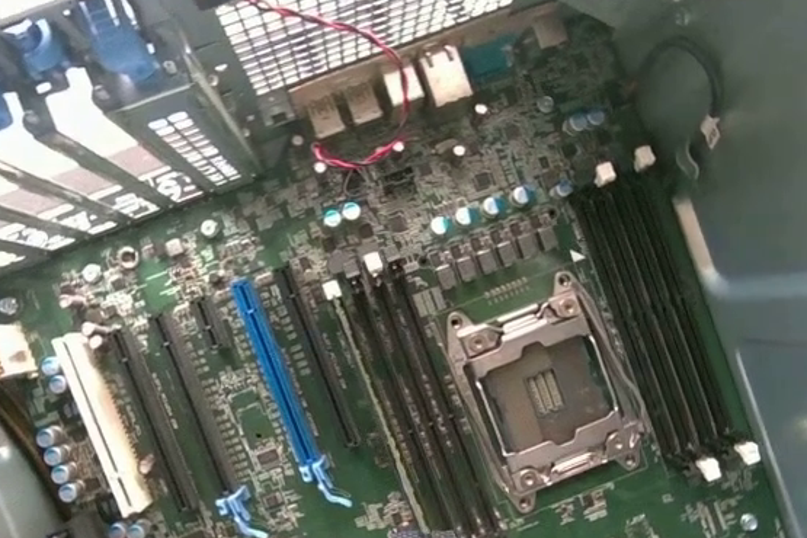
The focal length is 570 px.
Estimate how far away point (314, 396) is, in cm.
27.5
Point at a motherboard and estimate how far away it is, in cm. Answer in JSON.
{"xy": [320, 380], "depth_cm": 26.4}
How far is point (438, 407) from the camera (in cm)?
27.6
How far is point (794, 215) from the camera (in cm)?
21.4
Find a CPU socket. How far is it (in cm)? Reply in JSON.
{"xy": [550, 394], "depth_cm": 27.8}
